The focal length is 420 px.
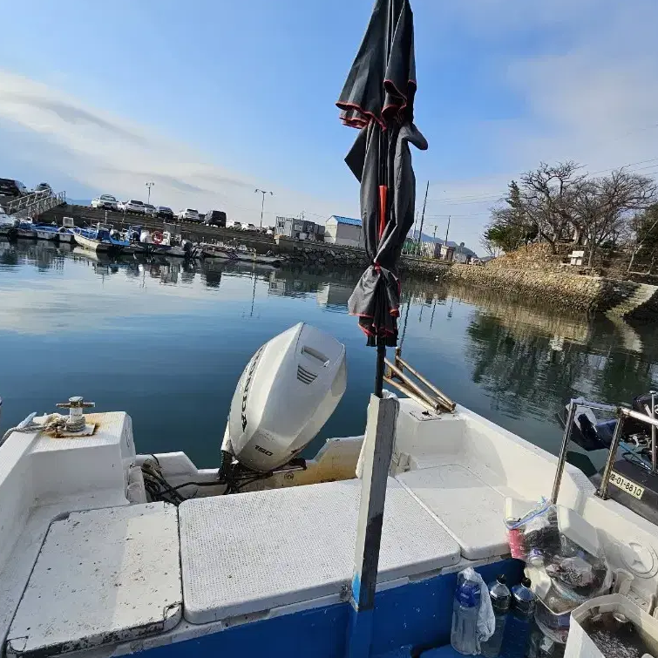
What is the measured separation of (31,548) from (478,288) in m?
43.8

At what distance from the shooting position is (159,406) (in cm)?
776

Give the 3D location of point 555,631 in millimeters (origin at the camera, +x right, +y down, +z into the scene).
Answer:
(1266, 1683, 2366)

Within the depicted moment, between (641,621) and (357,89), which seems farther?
(641,621)

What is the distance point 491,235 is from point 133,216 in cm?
4222

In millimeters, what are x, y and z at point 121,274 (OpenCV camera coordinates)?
(-12528, -3307, 25368)

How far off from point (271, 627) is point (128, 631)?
2.10ft

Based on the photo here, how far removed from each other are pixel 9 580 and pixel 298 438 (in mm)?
2117

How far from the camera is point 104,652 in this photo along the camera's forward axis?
1.83m

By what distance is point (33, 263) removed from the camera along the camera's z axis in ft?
82.2

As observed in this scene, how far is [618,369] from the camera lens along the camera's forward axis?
49.0ft

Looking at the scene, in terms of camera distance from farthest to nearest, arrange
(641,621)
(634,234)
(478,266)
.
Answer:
(478,266), (634,234), (641,621)

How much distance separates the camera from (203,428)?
23.5 ft

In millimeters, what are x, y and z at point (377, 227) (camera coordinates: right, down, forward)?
(223, -462, 1888)

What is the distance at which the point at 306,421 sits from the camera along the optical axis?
3.72m

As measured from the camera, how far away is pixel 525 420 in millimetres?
9398

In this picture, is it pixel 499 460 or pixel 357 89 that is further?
pixel 499 460

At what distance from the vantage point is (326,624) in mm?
2189

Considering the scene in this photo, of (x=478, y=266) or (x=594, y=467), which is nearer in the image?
(x=594, y=467)

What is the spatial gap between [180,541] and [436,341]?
1537 centimetres

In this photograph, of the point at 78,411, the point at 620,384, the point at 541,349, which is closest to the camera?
the point at 78,411

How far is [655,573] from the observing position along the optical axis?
244 cm

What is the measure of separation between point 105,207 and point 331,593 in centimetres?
5714
